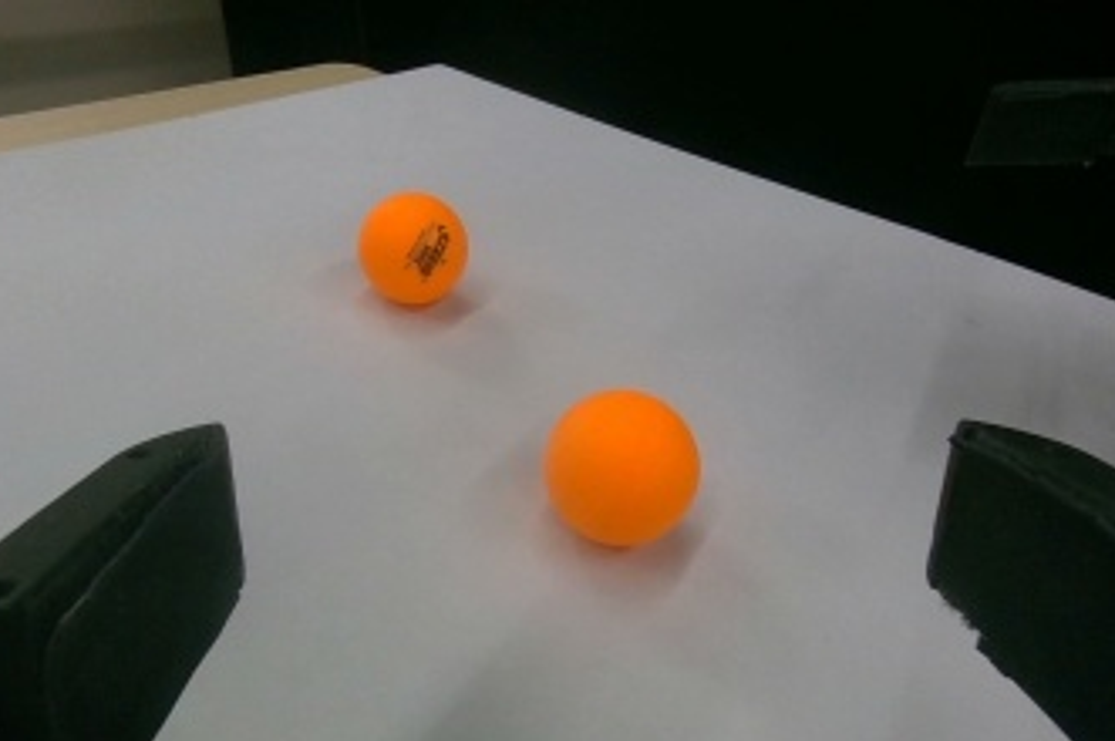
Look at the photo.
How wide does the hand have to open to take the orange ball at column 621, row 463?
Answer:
roughly 3.7 centimetres
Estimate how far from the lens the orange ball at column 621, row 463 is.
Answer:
roughly 17.3 centimetres
